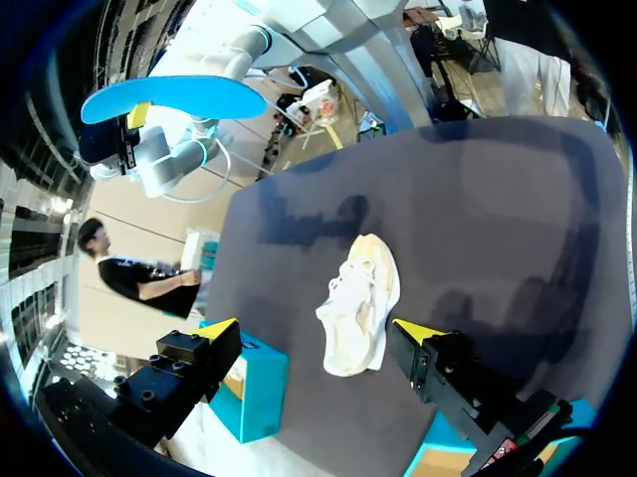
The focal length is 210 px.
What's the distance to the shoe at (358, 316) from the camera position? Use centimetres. 32.1 cm
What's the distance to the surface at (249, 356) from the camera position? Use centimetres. 45.0 cm
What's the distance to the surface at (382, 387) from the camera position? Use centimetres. 34.4 cm
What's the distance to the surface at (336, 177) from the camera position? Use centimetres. 59.8 cm
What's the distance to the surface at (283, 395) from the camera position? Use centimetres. 48.8 cm
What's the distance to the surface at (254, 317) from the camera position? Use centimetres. 66.8 cm
